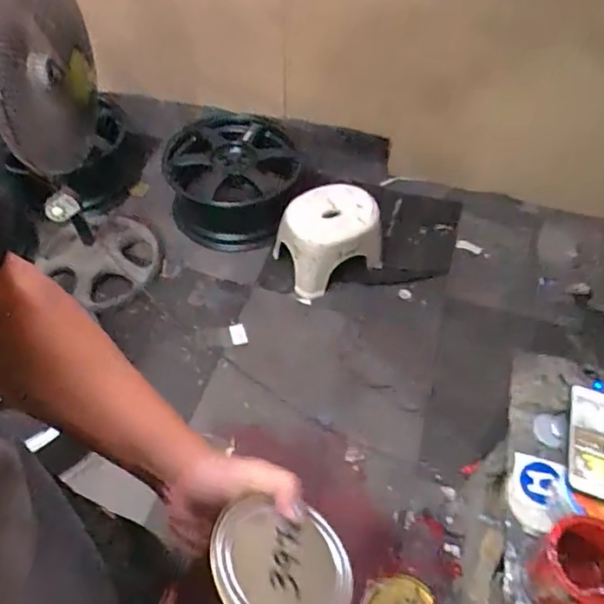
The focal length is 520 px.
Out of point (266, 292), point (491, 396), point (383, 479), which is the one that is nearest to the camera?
point (383, 479)

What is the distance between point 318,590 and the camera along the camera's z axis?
0.356m

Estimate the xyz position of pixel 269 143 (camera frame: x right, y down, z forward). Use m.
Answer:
(-0.123, -0.600, 1.967)

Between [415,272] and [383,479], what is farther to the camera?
[415,272]

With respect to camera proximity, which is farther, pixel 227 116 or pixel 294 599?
pixel 227 116

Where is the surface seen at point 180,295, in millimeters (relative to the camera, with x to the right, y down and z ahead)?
(-420, -23, 1801)

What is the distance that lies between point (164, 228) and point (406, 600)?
1387mm

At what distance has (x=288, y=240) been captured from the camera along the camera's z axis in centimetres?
166.3

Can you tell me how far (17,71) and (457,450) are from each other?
4.675 ft

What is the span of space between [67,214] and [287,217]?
2.095 ft

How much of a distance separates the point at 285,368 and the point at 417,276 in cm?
66.5

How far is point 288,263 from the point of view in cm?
179.4

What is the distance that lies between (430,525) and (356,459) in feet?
0.804

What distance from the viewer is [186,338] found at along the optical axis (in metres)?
1.609

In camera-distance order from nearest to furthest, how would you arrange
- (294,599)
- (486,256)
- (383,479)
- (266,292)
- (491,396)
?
1. (294,599)
2. (383,479)
3. (491,396)
4. (266,292)
5. (486,256)

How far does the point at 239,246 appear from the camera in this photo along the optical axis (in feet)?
6.005

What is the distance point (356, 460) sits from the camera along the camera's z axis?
4.610ft

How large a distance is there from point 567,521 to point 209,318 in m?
1.301

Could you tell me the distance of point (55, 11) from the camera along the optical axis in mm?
1191

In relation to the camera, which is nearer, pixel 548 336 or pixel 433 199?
pixel 548 336

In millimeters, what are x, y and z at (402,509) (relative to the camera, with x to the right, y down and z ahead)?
(256, 530, 1323)

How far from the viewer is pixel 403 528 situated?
4.238ft

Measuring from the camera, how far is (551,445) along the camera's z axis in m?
0.818
